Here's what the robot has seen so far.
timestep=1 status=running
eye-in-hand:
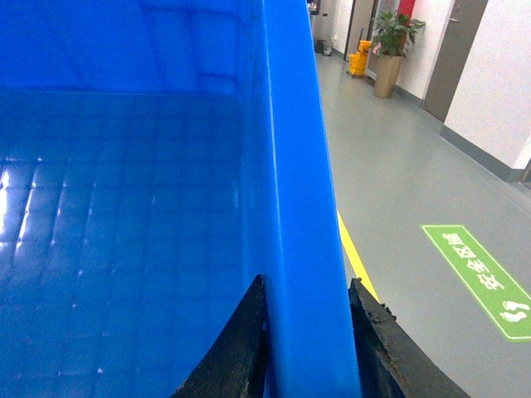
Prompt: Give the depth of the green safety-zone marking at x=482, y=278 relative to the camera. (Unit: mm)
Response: 1704

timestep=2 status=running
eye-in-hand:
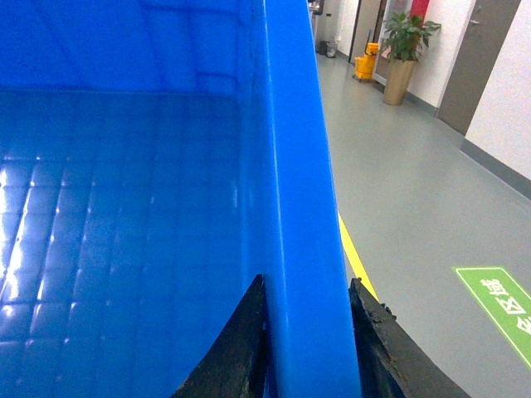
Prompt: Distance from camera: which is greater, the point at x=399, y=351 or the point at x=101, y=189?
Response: point at x=101, y=189

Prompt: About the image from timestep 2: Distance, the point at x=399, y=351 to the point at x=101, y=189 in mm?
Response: 231

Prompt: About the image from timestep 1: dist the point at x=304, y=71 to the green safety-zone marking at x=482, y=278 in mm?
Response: 1975

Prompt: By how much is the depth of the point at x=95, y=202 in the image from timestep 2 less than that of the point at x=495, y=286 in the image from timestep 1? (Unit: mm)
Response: 1418

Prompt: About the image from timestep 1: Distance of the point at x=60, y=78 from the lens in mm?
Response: 262

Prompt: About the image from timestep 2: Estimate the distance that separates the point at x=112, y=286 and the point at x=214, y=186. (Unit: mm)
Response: 95

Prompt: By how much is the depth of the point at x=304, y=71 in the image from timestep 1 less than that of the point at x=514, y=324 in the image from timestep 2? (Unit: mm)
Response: 1383

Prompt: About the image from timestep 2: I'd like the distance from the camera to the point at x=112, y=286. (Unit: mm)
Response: 212

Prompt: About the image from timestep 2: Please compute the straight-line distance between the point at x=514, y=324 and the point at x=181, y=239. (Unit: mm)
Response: 1765

